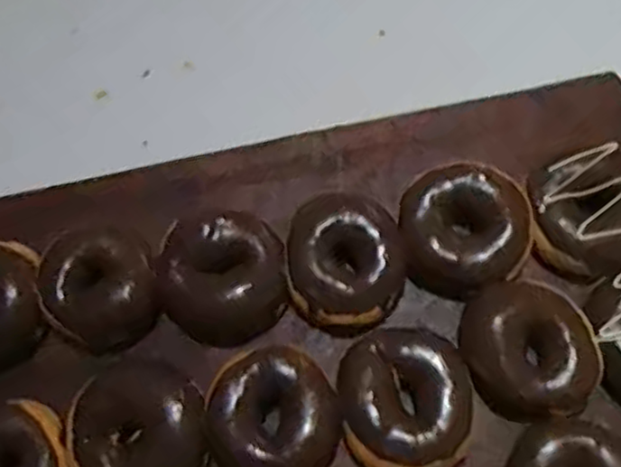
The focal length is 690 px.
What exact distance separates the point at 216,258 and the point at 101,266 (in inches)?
3.31

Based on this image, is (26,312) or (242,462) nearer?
(242,462)

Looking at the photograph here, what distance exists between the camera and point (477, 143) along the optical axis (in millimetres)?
562

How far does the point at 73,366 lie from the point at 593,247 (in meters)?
0.39

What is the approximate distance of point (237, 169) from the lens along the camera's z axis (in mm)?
589

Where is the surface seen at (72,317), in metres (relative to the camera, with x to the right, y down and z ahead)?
(-0.177, 0.063, 0.514)

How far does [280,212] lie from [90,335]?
0.578 ft

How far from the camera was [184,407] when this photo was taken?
0.48 m

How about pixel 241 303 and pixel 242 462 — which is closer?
pixel 242 462

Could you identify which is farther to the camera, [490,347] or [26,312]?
[26,312]

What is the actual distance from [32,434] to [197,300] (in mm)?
147

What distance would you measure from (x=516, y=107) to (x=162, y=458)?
0.39 meters

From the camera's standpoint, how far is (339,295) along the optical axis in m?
0.49

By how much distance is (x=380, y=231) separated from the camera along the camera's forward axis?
1.690 ft

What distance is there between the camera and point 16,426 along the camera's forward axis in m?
0.49

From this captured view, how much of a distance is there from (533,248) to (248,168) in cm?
24.0

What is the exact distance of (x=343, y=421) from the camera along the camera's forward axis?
469mm

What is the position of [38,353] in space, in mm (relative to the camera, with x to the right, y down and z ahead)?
(-204, 90, 518)

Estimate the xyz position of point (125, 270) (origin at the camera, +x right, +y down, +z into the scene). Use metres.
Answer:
(-0.136, 0.027, 0.511)

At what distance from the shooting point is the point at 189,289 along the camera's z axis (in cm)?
51.5

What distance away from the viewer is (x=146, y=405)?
48.6 cm
